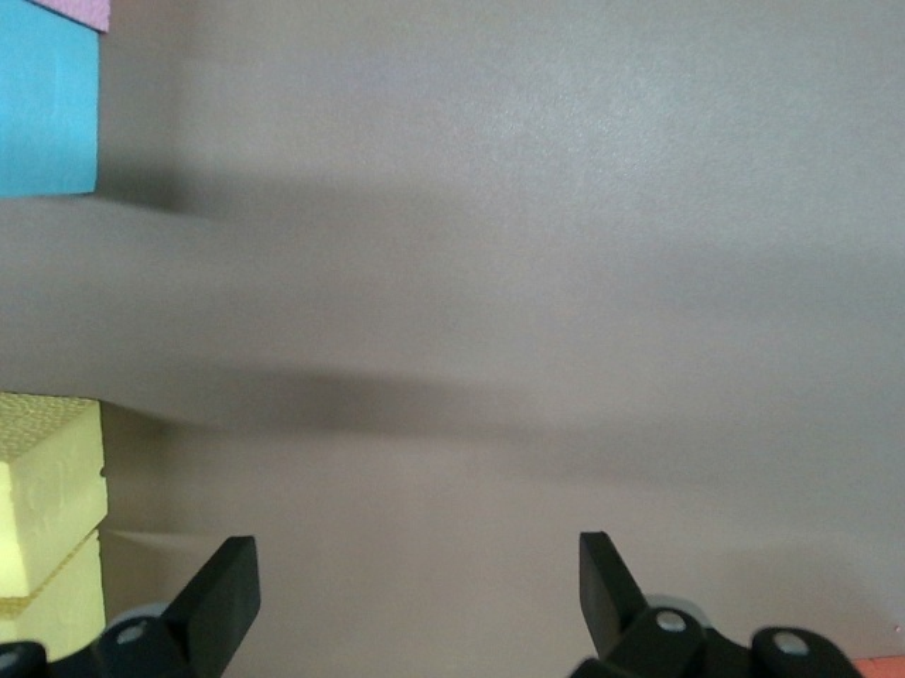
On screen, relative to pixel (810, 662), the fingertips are higher.
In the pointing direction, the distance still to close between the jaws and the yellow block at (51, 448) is 61 mm.
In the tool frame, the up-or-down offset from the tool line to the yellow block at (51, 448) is 9 mm up.
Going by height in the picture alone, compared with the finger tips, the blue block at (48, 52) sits higher.
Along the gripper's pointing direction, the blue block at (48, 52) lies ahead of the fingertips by 40 mm.
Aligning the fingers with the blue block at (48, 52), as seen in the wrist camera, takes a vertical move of 154 mm up.
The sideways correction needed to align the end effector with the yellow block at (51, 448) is 154 mm left.
